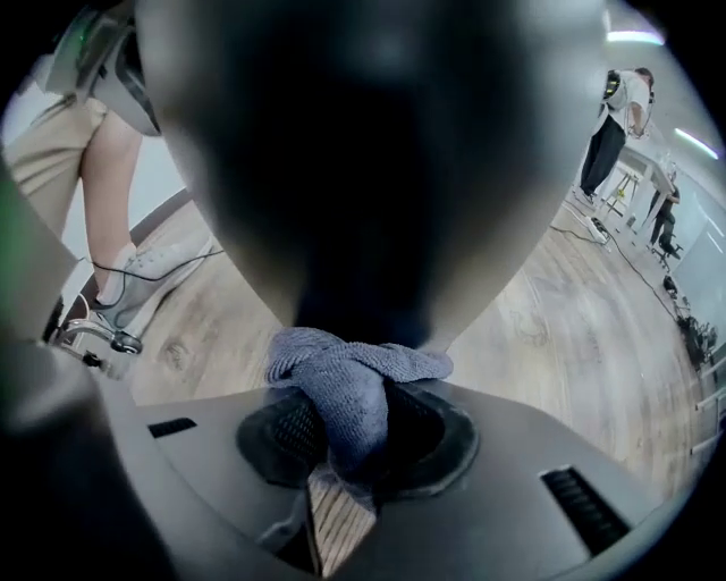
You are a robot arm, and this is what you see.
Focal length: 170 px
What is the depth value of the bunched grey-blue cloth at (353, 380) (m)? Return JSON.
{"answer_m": 0.069}
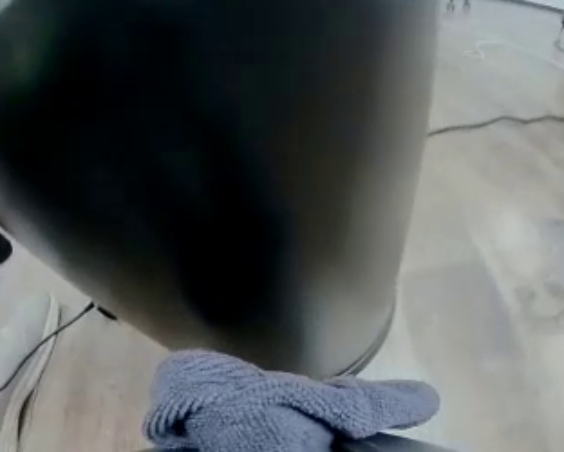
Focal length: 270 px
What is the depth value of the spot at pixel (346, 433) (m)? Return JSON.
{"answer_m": 0.064}
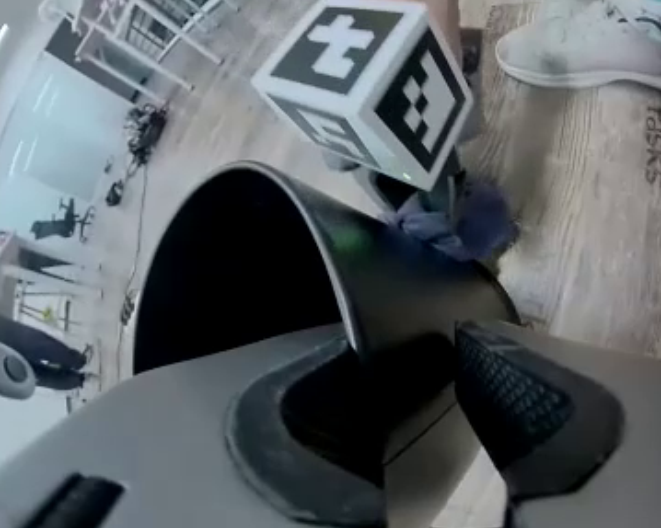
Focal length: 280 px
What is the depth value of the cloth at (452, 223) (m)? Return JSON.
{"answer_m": 0.202}
